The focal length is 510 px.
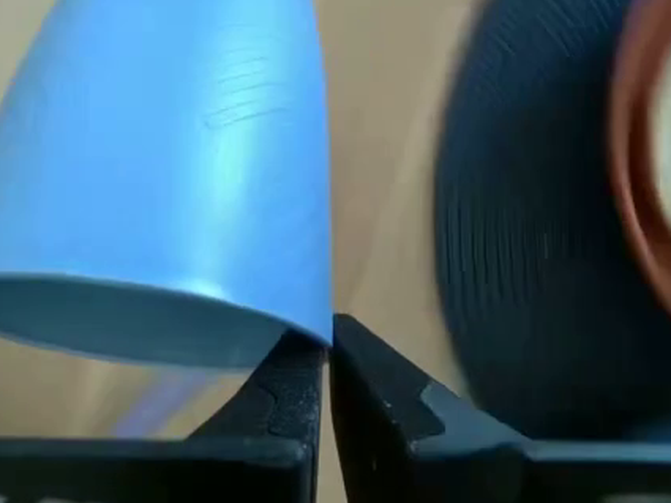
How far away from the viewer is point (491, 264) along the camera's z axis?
211mm

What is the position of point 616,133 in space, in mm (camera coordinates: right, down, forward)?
(93, -40, 181)

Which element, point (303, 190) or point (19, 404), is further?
point (19, 404)

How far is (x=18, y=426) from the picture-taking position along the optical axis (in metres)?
0.196

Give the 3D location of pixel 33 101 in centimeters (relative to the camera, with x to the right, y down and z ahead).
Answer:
(-5.4, -2.7, 8.5)

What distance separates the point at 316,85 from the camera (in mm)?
113

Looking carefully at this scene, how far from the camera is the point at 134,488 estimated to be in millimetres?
35

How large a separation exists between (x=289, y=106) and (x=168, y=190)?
0.111 feet

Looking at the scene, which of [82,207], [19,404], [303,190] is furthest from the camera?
[19,404]

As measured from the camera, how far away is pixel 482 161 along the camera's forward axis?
0.207 meters

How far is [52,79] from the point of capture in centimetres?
8.6

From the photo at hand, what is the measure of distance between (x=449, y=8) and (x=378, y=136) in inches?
2.23

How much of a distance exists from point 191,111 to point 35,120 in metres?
0.028

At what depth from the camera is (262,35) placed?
9.9 centimetres

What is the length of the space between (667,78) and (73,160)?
0.193m

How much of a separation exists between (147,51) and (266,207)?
35 mm

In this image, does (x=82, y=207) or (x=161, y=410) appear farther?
(x=161, y=410)

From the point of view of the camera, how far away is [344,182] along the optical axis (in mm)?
205

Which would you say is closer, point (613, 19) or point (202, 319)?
point (202, 319)

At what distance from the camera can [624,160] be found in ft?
0.596

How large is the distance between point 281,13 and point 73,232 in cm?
6.4

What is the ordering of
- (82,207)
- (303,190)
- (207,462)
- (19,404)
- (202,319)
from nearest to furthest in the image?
(207,462) < (82,207) < (303,190) < (202,319) < (19,404)

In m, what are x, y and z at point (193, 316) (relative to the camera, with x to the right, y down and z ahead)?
(-0.036, 0.016, 0.125)
